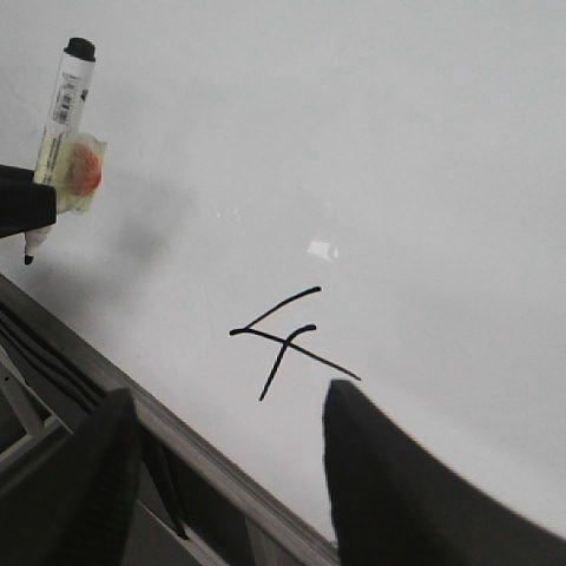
Relative to where the hand is now, is the marker located at (x=78, y=59) left or right?
Answer:
left
tcp to the marker located at (x=78, y=59) along the approach axis, how far
[inches]
Answer:
8.6in
